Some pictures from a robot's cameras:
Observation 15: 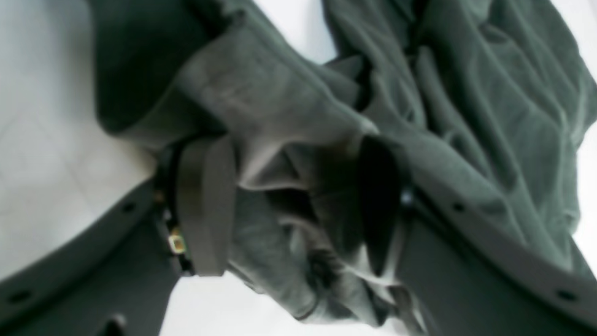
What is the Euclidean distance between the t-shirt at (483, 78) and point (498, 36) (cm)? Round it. 5 cm
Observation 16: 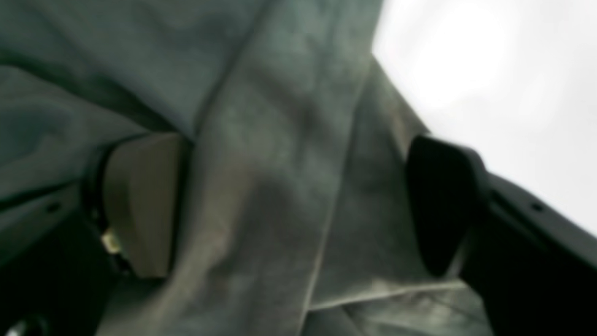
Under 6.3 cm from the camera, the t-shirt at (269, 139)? nope
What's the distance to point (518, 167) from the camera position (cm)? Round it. 12 cm
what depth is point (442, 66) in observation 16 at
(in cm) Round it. 12 cm
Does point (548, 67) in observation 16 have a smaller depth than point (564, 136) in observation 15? yep
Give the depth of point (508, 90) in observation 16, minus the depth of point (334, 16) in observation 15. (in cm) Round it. -7 cm
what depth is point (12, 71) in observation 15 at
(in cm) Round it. 10 cm
